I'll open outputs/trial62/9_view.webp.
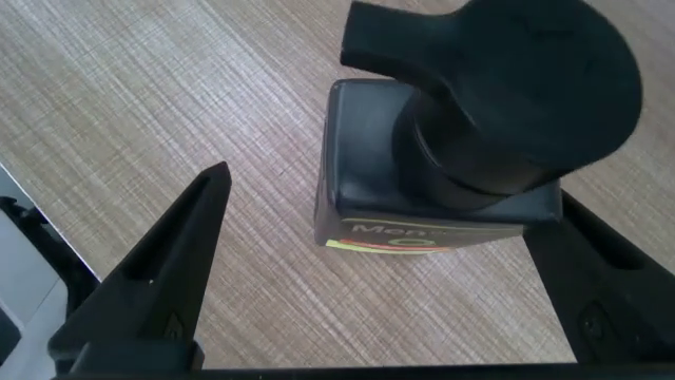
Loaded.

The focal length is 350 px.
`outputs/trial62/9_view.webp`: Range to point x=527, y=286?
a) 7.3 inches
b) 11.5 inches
a)
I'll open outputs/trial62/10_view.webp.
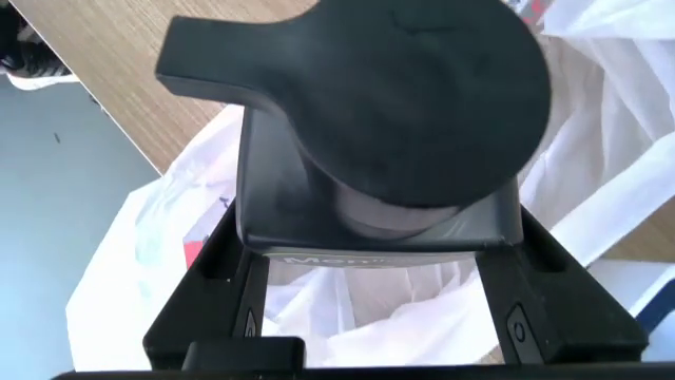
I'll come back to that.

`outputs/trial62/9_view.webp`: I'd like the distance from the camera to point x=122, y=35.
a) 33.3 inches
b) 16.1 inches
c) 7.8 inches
c)
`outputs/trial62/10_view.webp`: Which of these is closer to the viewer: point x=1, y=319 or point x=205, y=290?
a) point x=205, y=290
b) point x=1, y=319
a)
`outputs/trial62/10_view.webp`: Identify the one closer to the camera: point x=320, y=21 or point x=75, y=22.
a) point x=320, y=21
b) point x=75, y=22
a)
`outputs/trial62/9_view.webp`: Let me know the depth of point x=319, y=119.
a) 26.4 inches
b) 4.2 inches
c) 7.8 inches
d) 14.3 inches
c)
